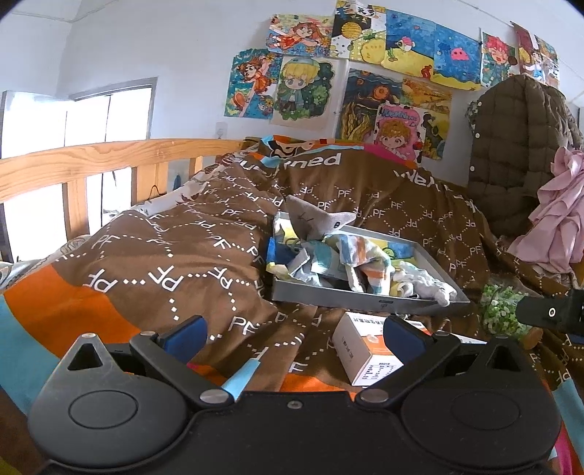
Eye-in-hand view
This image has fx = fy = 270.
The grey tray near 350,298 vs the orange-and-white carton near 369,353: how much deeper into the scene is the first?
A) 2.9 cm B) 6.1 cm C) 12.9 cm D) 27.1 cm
C)
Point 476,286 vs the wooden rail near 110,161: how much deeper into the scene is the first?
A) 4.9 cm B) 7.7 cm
B)
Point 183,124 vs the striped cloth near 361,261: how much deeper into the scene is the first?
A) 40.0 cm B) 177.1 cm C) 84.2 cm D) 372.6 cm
C)
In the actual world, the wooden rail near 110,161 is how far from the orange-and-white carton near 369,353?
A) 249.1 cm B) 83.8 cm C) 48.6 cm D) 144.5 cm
C)
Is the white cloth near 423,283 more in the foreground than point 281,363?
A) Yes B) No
B)
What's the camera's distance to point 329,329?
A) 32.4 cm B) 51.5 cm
A)
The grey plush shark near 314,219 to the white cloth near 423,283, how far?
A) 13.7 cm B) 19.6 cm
B)
